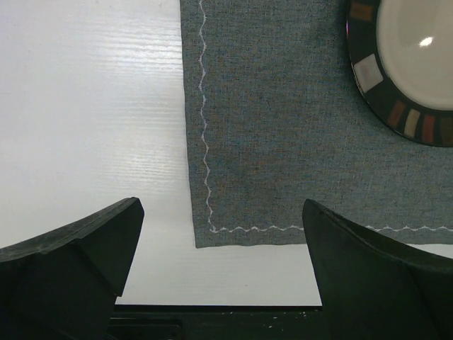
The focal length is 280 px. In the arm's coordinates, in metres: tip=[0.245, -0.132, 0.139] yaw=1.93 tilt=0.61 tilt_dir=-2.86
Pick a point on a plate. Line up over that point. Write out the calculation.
Plate: pixel (400, 39)
Spot straight below the gripper: (219, 152)
Gap right in the image: about 0.159 m
Gap up in the image: about 0.103 m
Image right, in the arm's axes = (cos(yaw), sin(yaw)) = (cos(1.93), sin(1.93)) = (-0.352, 0.936)
Image up, in the arm's axes = (-sin(yaw), cos(yaw)) = (-0.936, -0.352)
Move = gap right * image right + gap up * image up = 0.159 * (-0.352, 0.936) + 0.103 * (-0.936, -0.352) = (-0.152, 0.113) m
Target = tip + move = (0.245, -0.132) + (-0.152, 0.113) = (0.093, -0.019) m
Distance to move = sqrt((-0.152)^2 + 0.113^2) = 0.189 m
Lined up to begin with (within 0.02 m)? 0.189 >= 0.02, so no
